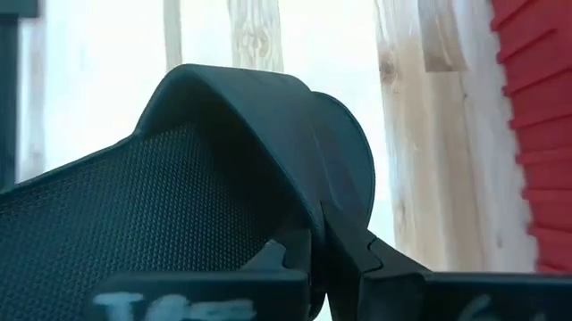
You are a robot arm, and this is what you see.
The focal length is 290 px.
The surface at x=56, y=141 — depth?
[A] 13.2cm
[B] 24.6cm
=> [B] 24.6cm
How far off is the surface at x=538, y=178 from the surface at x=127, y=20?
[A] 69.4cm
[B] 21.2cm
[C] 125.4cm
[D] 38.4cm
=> [D] 38.4cm
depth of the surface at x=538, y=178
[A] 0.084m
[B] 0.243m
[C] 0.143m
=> [B] 0.243m
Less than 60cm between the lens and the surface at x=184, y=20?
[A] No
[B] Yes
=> [B] Yes
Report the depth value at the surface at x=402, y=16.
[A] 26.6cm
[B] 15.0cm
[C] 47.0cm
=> [A] 26.6cm
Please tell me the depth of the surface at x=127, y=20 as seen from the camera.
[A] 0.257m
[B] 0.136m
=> [A] 0.257m
